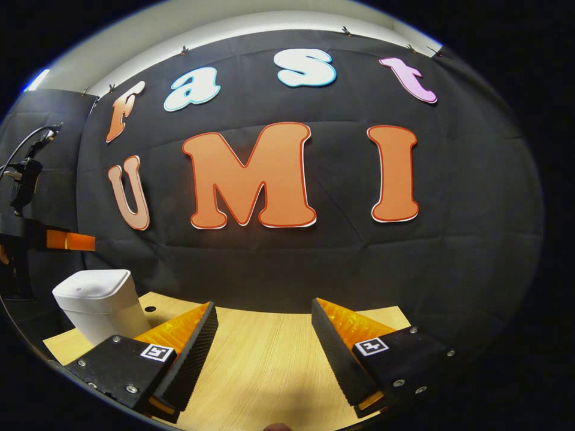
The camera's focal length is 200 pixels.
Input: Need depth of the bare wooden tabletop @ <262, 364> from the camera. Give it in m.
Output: 0.348 metres
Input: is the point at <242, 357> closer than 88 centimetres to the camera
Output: yes
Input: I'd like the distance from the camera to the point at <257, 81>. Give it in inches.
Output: 17.2 inches
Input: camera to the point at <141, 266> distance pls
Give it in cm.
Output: 60.4 centimetres
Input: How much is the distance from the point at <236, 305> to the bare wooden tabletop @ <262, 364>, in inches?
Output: 11.8 inches
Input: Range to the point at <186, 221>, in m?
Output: 0.533 metres
